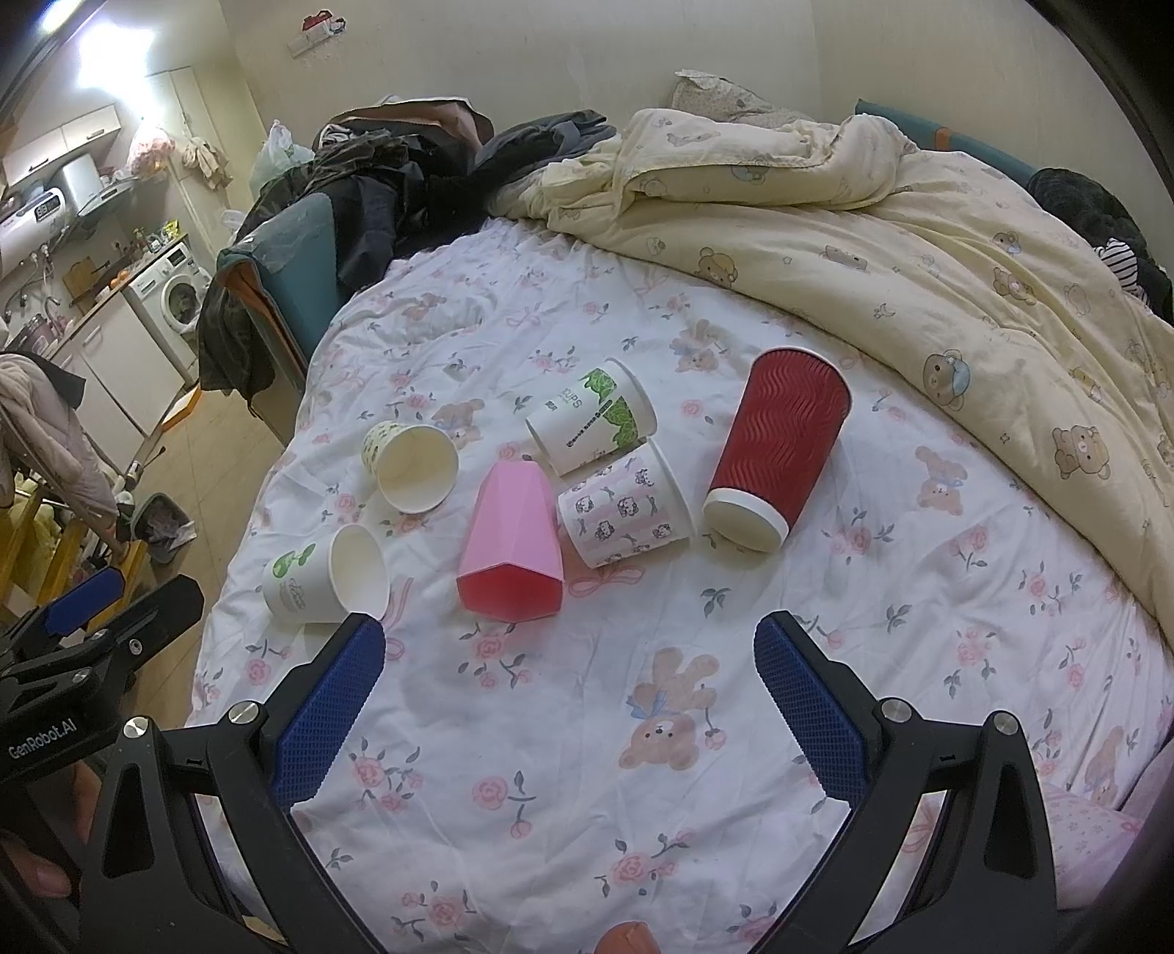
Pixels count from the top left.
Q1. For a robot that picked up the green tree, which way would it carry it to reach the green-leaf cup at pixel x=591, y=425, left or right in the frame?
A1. Right.

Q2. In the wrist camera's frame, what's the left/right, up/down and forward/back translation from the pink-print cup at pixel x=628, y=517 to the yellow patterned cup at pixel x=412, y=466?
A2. 15.7 cm to the left, 3.4 cm up, 7.4 cm forward.

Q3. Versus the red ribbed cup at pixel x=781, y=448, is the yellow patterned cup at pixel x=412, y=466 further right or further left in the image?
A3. Left.

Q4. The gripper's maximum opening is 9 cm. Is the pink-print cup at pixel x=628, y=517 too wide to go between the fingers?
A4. Nope.

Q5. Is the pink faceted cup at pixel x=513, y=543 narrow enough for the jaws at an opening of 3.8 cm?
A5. Nope.

